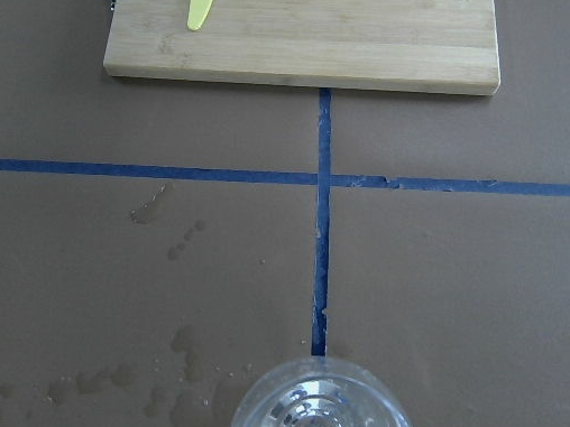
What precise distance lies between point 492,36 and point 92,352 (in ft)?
1.32

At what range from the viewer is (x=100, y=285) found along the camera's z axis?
39.1 cm

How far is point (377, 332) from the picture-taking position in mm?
380

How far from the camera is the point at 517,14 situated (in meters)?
0.46

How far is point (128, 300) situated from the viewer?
1.272ft

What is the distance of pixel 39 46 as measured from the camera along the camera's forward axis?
453 mm

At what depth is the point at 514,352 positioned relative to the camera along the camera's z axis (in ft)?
1.23

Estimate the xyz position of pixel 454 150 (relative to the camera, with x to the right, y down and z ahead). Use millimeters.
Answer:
(138, -51, 421)

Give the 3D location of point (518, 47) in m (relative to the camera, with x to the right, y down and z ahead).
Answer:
(0.205, -0.145, 0.448)

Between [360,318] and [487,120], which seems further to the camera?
[487,120]

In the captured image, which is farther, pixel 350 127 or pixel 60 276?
pixel 350 127

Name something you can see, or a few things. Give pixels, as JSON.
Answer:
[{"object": "glass", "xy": [319, 416]}]

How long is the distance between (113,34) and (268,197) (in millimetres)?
195

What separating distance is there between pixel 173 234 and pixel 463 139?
247mm

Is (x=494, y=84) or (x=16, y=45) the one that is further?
(x=16, y=45)

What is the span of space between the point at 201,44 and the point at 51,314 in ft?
0.80

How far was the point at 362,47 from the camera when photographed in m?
0.43

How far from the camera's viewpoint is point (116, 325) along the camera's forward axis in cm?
38.3
